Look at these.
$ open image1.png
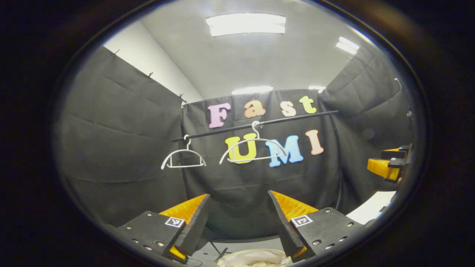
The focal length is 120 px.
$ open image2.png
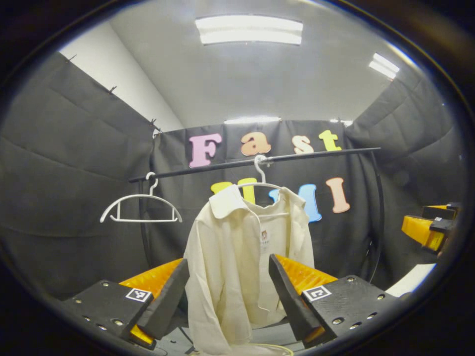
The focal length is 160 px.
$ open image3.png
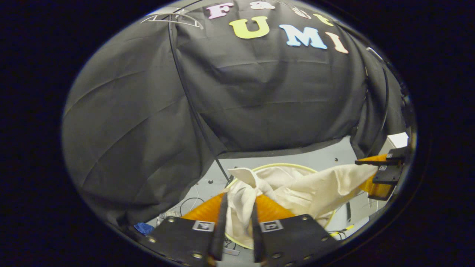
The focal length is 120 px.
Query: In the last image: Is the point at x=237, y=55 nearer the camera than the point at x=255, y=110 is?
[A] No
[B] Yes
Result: B
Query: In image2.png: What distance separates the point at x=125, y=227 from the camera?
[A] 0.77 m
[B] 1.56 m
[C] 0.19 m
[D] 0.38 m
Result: A
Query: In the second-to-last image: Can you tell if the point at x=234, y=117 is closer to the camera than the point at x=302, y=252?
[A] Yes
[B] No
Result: B
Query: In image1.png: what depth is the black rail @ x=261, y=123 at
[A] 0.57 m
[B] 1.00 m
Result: A
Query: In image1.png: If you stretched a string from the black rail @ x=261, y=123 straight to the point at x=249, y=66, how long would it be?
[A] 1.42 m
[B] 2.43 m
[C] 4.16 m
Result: B
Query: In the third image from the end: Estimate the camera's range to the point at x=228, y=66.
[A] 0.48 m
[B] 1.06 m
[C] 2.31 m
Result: C
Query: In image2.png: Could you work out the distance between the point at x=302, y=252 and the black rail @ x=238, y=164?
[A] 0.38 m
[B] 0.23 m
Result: A
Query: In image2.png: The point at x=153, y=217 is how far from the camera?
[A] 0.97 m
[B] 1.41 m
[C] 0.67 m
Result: A
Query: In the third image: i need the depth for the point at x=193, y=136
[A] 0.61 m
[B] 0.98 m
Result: B
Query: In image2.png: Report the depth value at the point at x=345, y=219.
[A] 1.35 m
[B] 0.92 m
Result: B
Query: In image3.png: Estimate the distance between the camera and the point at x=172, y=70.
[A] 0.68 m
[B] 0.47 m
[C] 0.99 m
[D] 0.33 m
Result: A
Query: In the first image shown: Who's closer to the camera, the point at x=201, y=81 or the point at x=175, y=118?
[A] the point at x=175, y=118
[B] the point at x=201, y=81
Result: A
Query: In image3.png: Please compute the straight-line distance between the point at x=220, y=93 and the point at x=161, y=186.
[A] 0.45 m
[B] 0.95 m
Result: B
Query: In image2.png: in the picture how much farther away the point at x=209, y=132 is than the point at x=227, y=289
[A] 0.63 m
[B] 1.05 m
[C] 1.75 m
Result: B
